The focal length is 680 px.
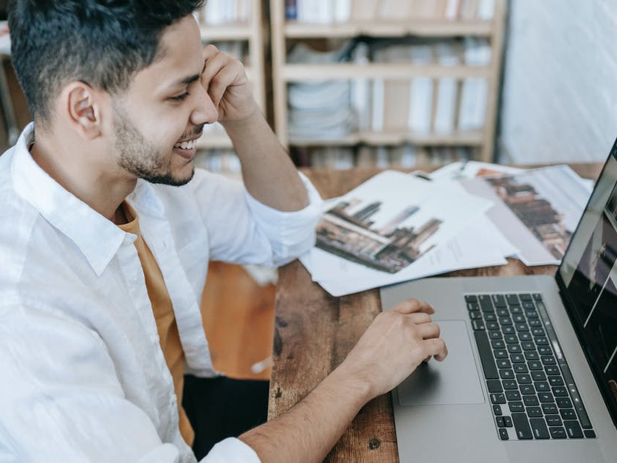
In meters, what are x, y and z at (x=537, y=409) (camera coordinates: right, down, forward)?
(0.29, 0.23, 0.85)

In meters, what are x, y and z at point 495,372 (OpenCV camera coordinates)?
(0.25, 0.19, 0.91)

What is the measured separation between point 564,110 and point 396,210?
2.67 feet

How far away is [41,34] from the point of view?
0.85m

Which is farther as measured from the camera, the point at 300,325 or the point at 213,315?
the point at 213,315

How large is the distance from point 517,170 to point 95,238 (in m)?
0.94

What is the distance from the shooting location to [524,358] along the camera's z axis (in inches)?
36.7

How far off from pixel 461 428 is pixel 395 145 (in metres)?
1.99

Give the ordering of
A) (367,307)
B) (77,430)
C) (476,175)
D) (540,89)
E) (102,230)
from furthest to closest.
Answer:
(540,89)
(476,175)
(367,307)
(102,230)
(77,430)

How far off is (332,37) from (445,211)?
1552mm

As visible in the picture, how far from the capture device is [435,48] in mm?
2493

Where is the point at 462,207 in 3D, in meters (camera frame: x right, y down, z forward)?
(0.30, -0.05, 1.30)

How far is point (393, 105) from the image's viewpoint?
101 inches

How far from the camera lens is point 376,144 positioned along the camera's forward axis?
2.71 m

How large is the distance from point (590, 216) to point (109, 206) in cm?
72

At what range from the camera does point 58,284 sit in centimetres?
82

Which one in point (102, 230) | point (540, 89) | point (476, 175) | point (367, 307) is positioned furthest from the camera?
point (540, 89)

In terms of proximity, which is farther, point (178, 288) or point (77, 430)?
point (178, 288)

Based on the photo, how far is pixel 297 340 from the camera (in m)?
1.01

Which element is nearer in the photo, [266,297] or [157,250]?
[157,250]

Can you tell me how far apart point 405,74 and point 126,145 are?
1.66m

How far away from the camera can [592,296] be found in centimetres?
93

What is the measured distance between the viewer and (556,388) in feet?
2.88
